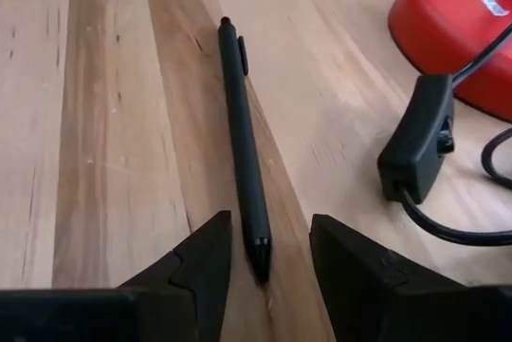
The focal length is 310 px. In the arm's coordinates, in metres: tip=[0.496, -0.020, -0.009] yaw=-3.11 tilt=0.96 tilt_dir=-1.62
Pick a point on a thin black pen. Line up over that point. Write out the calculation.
Thin black pen: pixel (245, 142)
Going straight down, the gripper lands at: (274, 226)
Offset right in the image ≈ -0.011 m
Offset up in the image ≈ 0.034 m
Image right, in the arm's axes = (cos(yaw), sin(yaw)) = (cos(-3.11), sin(-3.11)) = (-1.000, -0.032)
Image up, in the arm's axes = (-sin(yaw), cos(yaw)) = (0.032, -1.000)
Move = offset right × image right + offset up × image up = -0.011 × (-1.000, -0.032) + 0.034 × (0.032, -1.000) = (0.012, -0.034) m
New position = tip + move = (0.496, -0.020) + (0.012, -0.034) = (0.508, -0.054) m
Distance to move = √(0.012² + (-0.034)²) = 0.036 m
Lined up before moving (within 0.02 m)? 0.036 ≥ 0.02, so no
